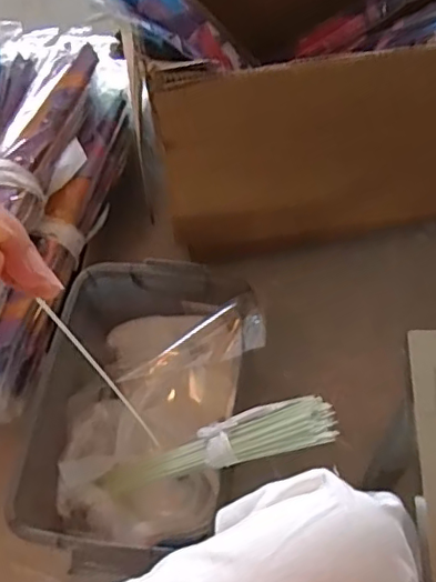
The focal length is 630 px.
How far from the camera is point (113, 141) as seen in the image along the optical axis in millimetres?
1053

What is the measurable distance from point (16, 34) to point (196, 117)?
542mm

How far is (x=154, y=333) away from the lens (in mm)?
962

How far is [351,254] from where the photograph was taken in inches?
41.17

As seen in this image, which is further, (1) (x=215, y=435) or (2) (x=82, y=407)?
(2) (x=82, y=407)

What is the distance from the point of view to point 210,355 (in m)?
0.83

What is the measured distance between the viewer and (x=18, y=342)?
899mm

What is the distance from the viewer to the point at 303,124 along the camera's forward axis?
32.22 inches

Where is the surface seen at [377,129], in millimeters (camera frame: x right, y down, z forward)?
(217, -218, 838)

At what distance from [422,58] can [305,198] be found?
25.7cm

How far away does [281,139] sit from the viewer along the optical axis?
832 mm

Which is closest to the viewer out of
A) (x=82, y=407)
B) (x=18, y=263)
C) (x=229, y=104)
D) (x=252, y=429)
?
(x=18, y=263)

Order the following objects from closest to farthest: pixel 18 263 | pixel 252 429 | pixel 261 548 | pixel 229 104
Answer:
pixel 18 263 → pixel 261 548 → pixel 252 429 → pixel 229 104

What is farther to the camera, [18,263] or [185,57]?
[185,57]

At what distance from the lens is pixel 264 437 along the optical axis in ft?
2.20

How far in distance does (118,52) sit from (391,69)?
1.833 ft

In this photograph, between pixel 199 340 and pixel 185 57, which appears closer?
pixel 185 57

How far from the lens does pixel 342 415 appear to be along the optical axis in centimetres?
94.8

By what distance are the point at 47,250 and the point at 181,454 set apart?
15.07 inches

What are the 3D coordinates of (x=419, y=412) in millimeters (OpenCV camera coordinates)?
(157, 94, 476)

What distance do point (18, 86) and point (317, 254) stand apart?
0.59 metres

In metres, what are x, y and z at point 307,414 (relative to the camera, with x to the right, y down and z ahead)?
(0.093, 0.128, 0.640)

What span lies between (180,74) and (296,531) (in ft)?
1.78
